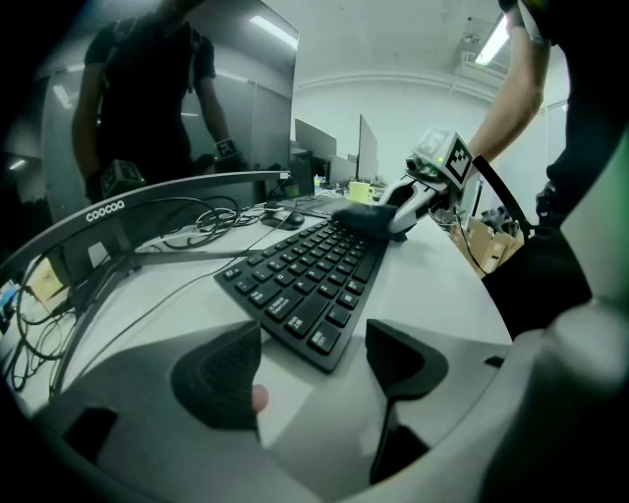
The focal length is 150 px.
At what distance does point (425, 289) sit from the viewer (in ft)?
0.516

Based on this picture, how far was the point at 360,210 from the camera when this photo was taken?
24.2 centimetres

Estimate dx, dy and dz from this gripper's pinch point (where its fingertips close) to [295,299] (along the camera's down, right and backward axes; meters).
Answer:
(-0.015, -0.024, -0.004)

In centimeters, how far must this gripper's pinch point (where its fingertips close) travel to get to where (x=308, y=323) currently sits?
1.9

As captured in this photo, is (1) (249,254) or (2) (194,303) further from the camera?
(1) (249,254)

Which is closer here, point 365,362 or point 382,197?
point 365,362

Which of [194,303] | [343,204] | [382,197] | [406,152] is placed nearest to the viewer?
[194,303]

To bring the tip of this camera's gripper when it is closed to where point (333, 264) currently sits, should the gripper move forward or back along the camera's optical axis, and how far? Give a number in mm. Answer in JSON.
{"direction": "forward", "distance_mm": 52}

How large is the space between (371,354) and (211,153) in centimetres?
27.9

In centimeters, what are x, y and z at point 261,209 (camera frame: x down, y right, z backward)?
(-12.9, -16.9, -44.3)

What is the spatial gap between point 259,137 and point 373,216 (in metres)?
0.242

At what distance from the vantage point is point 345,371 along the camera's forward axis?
83 mm

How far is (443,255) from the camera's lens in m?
0.240

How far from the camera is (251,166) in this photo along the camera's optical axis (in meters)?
0.220

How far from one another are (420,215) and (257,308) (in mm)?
257

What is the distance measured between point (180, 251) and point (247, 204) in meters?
0.265

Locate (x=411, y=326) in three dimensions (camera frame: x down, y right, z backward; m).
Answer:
(0.069, 0.086, -0.112)

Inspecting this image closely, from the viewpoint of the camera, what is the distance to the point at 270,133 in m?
0.230

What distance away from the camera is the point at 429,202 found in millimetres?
195

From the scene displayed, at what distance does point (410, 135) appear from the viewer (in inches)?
77.73

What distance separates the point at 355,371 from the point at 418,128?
11.090 ft

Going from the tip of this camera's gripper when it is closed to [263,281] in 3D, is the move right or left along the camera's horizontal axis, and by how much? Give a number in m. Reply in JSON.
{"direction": "left", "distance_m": 0.054}

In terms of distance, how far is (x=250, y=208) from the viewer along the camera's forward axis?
44.4 centimetres

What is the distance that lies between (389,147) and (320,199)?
8.870 ft

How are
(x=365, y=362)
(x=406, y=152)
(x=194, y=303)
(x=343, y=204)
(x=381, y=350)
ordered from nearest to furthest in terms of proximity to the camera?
(x=381, y=350)
(x=365, y=362)
(x=194, y=303)
(x=343, y=204)
(x=406, y=152)

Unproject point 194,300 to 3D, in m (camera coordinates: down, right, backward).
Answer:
(0.052, -0.126, -0.125)

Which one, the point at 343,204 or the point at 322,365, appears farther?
the point at 343,204
